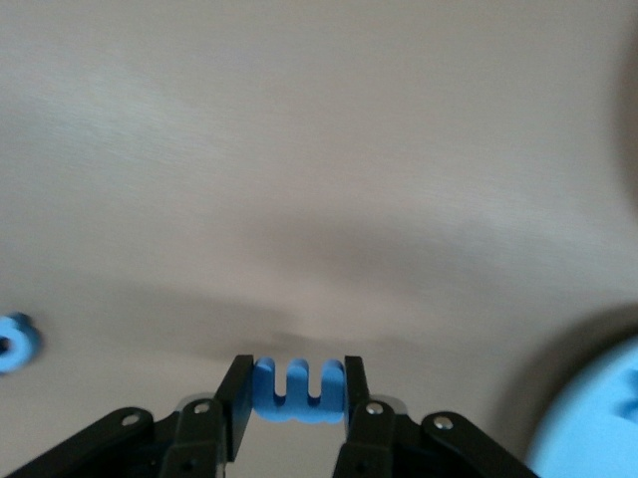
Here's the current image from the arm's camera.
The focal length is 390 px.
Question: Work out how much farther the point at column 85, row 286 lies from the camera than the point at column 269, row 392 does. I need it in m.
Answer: 0.039 m.

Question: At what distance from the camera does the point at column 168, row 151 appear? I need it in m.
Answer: 0.183 m.

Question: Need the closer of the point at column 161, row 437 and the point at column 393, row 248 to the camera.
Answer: The point at column 161, row 437.

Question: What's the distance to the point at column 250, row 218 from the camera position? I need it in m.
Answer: 0.191 m.

